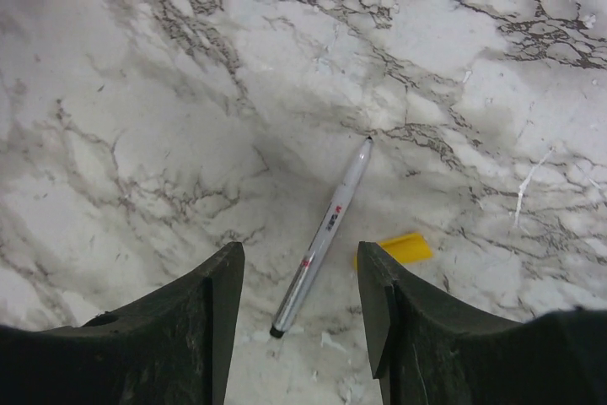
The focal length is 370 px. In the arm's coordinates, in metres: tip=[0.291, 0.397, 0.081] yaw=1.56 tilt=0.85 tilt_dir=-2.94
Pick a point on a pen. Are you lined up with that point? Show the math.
Pen: at (311, 261)
Where the gripper would land if lowered vertically: (331, 230)
Offset right in the image ≈ -0.012 m
Offset up in the image ≈ -0.019 m
Image right, in the arm's axes = (cos(yaw), sin(yaw)) = (cos(1.56), sin(1.56)) = (0.011, 1.000)
Image up, in the arm's axes = (-sin(yaw), cos(yaw)) = (-1.000, 0.011)
Move = offset right × image right + offset up × image up = -0.012 × (0.011, 1.000) + (-0.019) × (-1.000, 0.011) = (0.019, -0.012) m
New position = tip + move = (0.291, 0.397) + (0.019, -0.012) = (0.310, 0.385) m
Distance to move = √(0.019² + (-0.012)²) = 0.022 m
Lined up (within 0.02 m)? 0.022 ≥ 0.02, so no
